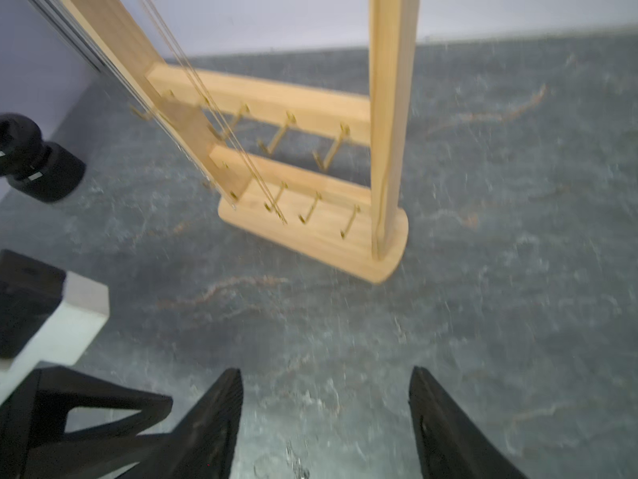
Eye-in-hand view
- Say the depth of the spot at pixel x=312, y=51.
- 0.494 m
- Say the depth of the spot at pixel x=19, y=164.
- 0.403 m
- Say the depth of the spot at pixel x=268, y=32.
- 0.517 m
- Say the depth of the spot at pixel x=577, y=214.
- 0.284 m
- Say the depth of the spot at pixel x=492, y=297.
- 0.269 m
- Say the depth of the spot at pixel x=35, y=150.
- 0.414 m
